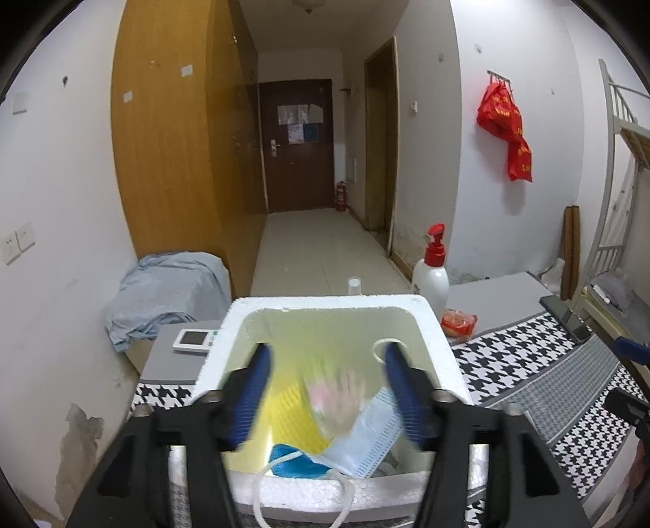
point (302,416) compared to point (375,484), nearer - Point (375,484)
point (212,245) minus point (433,367) depth - 108.6 centimetres
point (375,90) range from camera - 200.3 centimetres
camera-to-point (121,206) distance - 99.1 centimetres
lens-to-point (326,113) distance - 300.0 centimetres
3D distance between point (375,90) and point (302,416) - 282.9 centimetres
